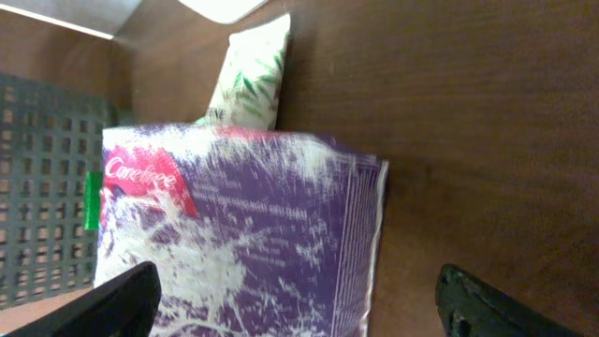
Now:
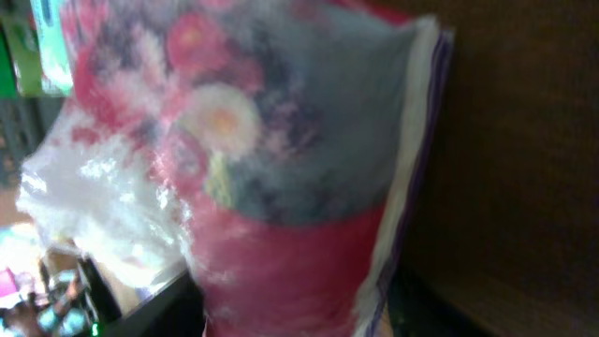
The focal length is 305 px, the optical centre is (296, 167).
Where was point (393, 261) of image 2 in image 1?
on the gripper
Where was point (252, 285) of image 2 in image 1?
out of view
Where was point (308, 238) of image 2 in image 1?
out of view
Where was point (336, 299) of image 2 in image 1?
out of view
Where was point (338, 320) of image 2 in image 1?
out of view
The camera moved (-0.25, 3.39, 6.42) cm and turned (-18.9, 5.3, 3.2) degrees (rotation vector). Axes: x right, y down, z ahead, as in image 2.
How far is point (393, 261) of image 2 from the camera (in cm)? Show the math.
Same point in image 1: it moves with the camera, so can't triangulate
Estimated depth ~ 8.4 cm
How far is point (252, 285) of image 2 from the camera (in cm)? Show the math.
Same point in image 1: out of view, so can't triangulate
Estimated depth ~ 7.2 cm
